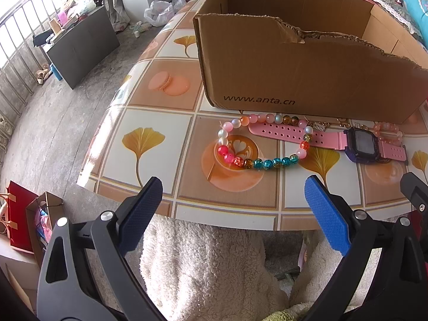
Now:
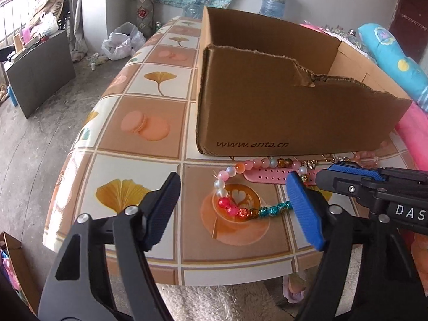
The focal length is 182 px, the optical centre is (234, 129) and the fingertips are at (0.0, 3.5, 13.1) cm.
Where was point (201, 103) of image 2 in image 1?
[202, 62]
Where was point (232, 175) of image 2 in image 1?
[236, 127]
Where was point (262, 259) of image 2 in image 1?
[247, 208]
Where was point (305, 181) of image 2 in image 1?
[309, 141]
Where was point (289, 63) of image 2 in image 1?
[272, 21]
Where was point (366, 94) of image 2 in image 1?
[377, 57]
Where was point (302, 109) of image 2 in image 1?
[301, 67]
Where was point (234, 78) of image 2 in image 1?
[224, 39]
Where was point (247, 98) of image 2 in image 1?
[242, 55]
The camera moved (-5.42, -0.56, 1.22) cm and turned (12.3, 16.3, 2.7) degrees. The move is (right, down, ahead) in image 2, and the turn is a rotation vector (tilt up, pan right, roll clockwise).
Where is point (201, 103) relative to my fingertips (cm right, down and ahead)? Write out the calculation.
In image 1: (202, 62)
Lens distortion: small
Corrected for the turn = (202, 62) rotated by (-12.3, -16.3, -2.7) degrees = (145, 103)
Disparity in x = 145 - 201 = -56 px
Pixels from centre = 145 - 234 = -89 px
Depth = (focal length · move right - pixels from centre · move ahead) / disparity = (182 · (-5.42) - (-89) · 1.22) / (-56) = (-986.44 - (-108.58)) / (-56) = -877.86 / (-56) = 15.7 cm
Right of the camera = (x - centre x) · depth / focal length = (201 - 234) · 15.7 / 182 = -2.8 cm
Down from the camera = (y - centre y) · depth / focal length = (103 - 129) · 15.7 / 182 = -2.2 cm
From the fingertips = (right, down, depth) - fingertips = (-2.8, -2.2, 15.7) - (0.0, 3.5, 13.1) = (-2.8, -5.7, 2.6) cm
Is that point where the fingertips would close? no
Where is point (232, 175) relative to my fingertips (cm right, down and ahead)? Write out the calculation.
In image 1: (236, 127)
Lens distortion: small
Corrected for the turn = (236, 127) rotated by (-12.3, -16.3, -2.7) degrees = (183, 169)
Disparity in x = 183 - 232 = -49 px
Pixels from centre = 183 - 234 = -51 px
Depth = (focal length · move right - pixels from centre · move ahead) / disparity = (182 · (-5.42) - (-51) · 1.22) / (-49) = (-986.44 - (-62.22)) / (-49) = -924.22 / (-49) = 18.9 cm
Right of the camera ≈ -0.1 cm
Down from the camera ≈ 4.9 cm
From the fingertips = (right, down, depth) - fingertips = (-0.1, 4.9, 18.9) - (0.0, 3.5, 13.1) = (-0.1, 1.4, 5.8) cm
Is that point where the fingertips would close? no
